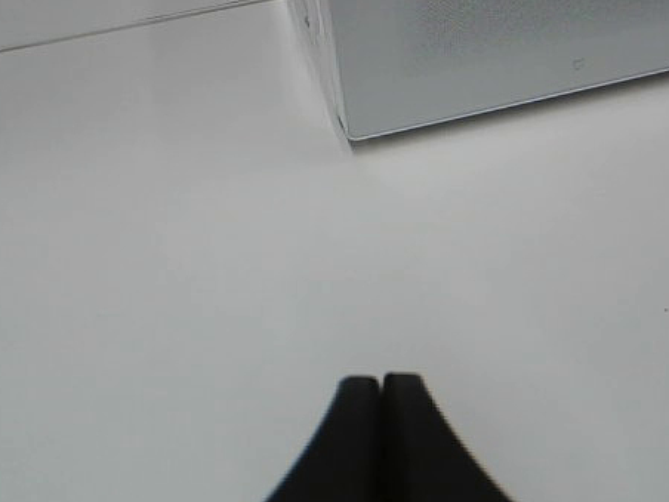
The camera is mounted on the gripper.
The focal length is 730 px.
If you measured straight from the spot at (88,461) to the spot at (376,440) with a ruler, what would you get?
a. 198 mm b. 352 mm c. 62 mm d. 111 mm
b
Guess how far the spot at (93,277) is from the lens.
a. 329 mm b. 763 mm c. 501 mm
c
Camera-to-spot at (88,461) range?
a. 260 mm b. 408 mm c. 1003 mm d. 640 mm
b
Measure how far the spot at (583,267) and the spot at (93,277) are from each other.
a. 320 mm b. 619 mm
a
